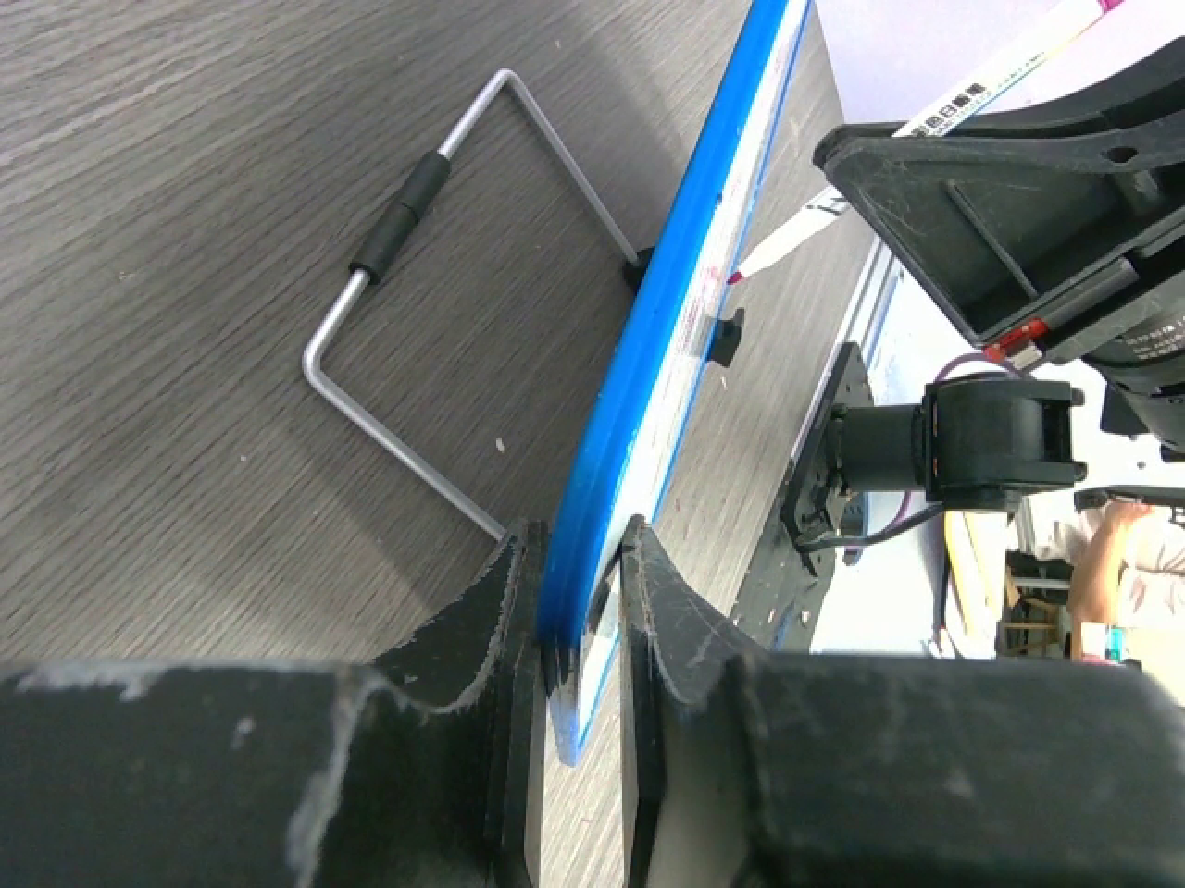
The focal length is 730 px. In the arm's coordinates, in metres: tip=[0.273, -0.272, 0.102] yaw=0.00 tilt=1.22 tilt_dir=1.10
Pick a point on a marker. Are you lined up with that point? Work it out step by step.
Marker: at (972, 91)
Spot straight below the gripper: (326, 534)
Error right in the image ≈ 0.109 m
Error up in the image ≈ 0.129 m
Image right, in the arm's axes = (cos(yaw), sin(yaw)) = (cos(0.00), sin(0.00)) = (1.000, 0.000)
Image up, in the arm's axes = (-sin(yaw), cos(yaw)) = (0.000, 1.000)
Move = error right × image right + error up × image up = 0.109 × (1.000, 0.000) + 0.129 × (0.000, 1.000) = (0.109, 0.129) m
Goal = tip + move = (0.273, -0.272) + (0.109, 0.129) = (0.382, -0.143) m
Distance to move = √(0.109² + 0.129²) = 0.169 m
Lined up (within 0.02 m)? 0.169 ≥ 0.02, so no
